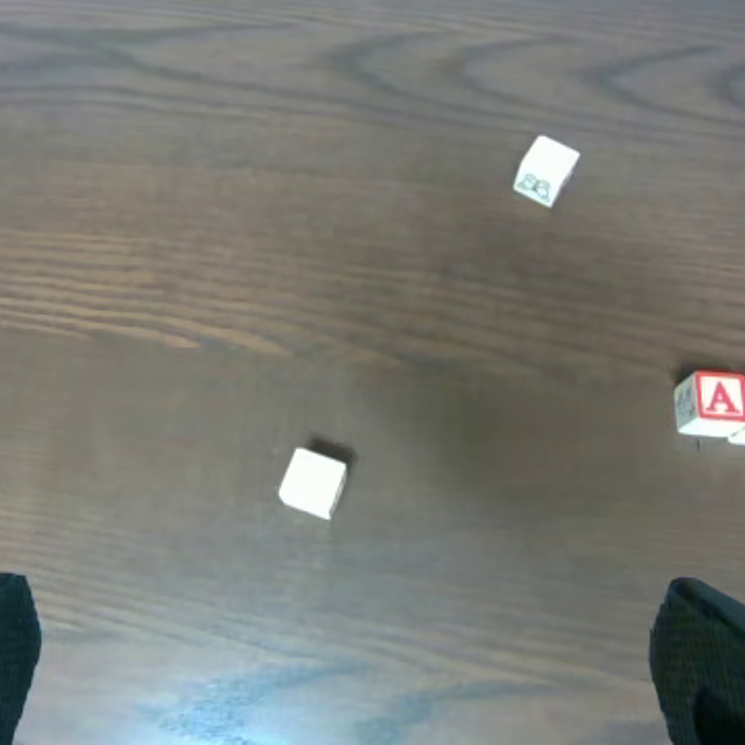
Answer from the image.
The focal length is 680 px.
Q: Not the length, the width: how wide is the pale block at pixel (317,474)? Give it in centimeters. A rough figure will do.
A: 3 centimeters
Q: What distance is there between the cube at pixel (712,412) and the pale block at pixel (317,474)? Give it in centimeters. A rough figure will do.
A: 23 centimeters
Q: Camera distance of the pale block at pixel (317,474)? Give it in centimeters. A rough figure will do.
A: 38 centimeters
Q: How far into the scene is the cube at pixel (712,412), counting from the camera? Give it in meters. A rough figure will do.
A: 0.39 meters
